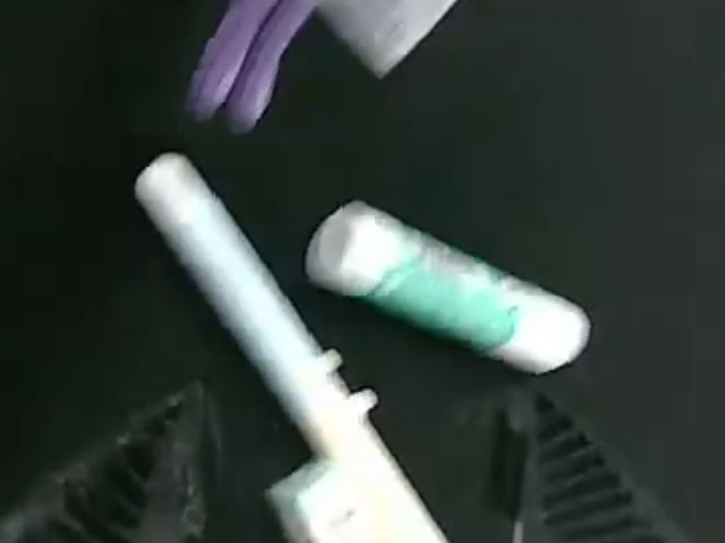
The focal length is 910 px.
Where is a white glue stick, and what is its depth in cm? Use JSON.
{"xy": [365, 254], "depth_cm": 23.5}
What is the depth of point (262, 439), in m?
0.227
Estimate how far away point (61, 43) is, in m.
0.219
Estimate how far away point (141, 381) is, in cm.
21.4
